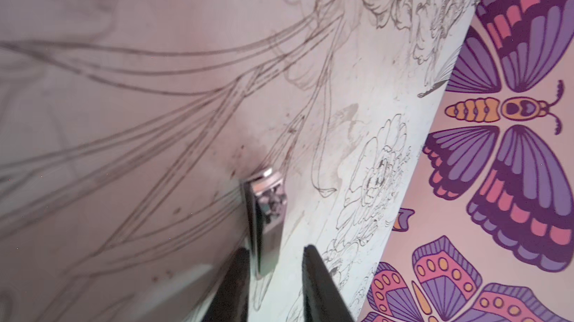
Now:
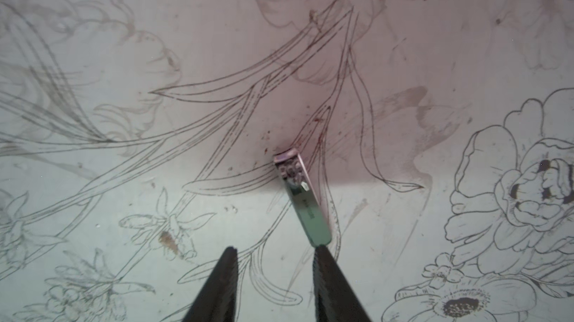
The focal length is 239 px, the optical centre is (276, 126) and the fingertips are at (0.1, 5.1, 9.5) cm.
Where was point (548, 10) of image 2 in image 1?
[407, 61]
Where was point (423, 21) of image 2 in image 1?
[371, 47]
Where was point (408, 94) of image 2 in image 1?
[350, 109]
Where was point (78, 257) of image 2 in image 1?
out of view
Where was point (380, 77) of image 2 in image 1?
[340, 90]
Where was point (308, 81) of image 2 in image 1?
[295, 83]
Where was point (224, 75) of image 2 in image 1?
[203, 49]
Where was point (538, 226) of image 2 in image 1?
[369, 204]
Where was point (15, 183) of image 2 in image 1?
out of view
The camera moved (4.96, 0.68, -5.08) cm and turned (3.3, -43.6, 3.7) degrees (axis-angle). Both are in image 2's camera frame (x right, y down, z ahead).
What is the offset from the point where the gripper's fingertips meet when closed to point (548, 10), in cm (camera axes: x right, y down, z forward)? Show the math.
Same point in image 1: (407, 61)
Lens distortion: small
Corrected for the turn = (407, 61) rotated by (-3.3, 43.6, -3.7) degrees = (977, -60)
Parallax in x = 977 - 548 = 429 px
Pixels from centre = 977 - 276 = 701 px
Depth = (focal length · move right - pixels from centre · move ahead) / parallax = (239 · 4.96 - 701 · (-5.08)) / 429 = (1185.44 - (-3561.08)) / 429 = 4746.52 / 429 = 11.1 cm
Right of the camera ≈ 12.7 cm
Down from the camera ≈ -5.0 cm
Offset = (right, down, depth) - fingertips = (12.7, -5.0, 11.1) - (0.1, 5.1, 9.5) = (12.6, -10.1, 1.6) cm
Is that point where the fingertips would close? no
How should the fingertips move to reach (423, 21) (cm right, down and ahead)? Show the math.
Same point in image 1: (371, 47)
Lens distortion: small
Corrected for the turn = (371, 47) rotated by (-3.3, 43.6, -3.7) degrees = (762, -41)
Parallax in x = 762 - 423 = 339 px
Pixels from centre = 762 - 276 = 486 px
Depth = (focal length · move right - pixels from centre · move ahead) / parallax = (239 · 4.96 - 486 · (-5.08)) / 339 = (1185.44 - (-2468.88)) / 339 = 3654.32 / 339 = 10.8 cm
Right of the camera ≈ 6.7 cm
Down from the camera ≈ -4.4 cm
Offset = (right, down, depth) - fingertips = (6.7, -4.4, 10.8) - (0.1, 5.1, 9.5) = (6.6, -9.5, 1.3) cm
Is that point where the fingertips would close? no
